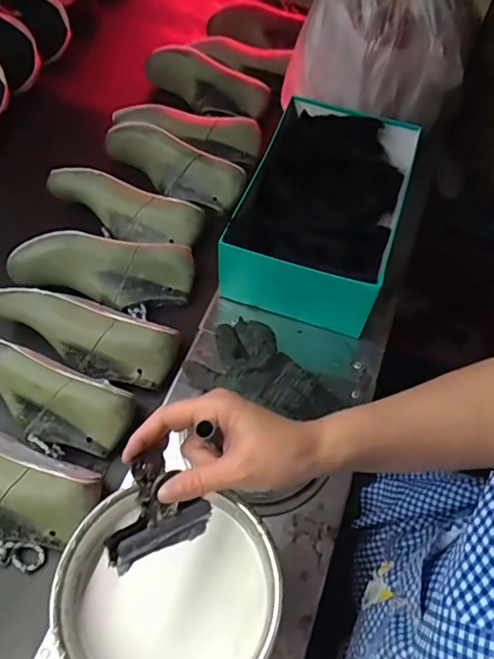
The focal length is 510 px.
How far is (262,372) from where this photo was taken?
23.21 inches

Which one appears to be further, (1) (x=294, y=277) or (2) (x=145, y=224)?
(2) (x=145, y=224)

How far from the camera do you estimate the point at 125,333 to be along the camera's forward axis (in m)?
0.607

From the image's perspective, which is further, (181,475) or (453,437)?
(453,437)

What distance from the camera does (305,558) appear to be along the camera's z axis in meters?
0.510

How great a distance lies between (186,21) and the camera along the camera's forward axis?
1.012 metres

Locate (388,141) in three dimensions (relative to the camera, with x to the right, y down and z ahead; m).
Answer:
(0.199, -0.266, 0.725)

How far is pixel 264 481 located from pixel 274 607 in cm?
12.2

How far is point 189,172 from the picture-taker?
781 millimetres

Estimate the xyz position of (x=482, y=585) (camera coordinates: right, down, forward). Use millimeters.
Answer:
(116, 126, 253)

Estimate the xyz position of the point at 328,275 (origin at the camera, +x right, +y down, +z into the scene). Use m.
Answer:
(0.089, -0.060, 0.566)

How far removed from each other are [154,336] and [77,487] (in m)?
0.186

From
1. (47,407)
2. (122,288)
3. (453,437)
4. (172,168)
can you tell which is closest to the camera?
(453,437)

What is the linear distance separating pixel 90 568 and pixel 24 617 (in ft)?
0.457

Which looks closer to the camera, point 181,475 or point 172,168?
point 181,475

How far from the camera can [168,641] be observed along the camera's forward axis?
0.414 metres

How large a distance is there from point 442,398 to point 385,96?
490 millimetres

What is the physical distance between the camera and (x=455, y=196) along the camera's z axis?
1084mm

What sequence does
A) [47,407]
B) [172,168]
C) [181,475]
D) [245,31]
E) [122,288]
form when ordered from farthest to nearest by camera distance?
[245,31], [172,168], [122,288], [47,407], [181,475]

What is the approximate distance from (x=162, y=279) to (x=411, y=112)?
426 mm

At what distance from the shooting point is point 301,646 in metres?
0.464

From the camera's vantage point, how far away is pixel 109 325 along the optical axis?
60.9 centimetres

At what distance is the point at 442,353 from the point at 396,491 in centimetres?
81.0
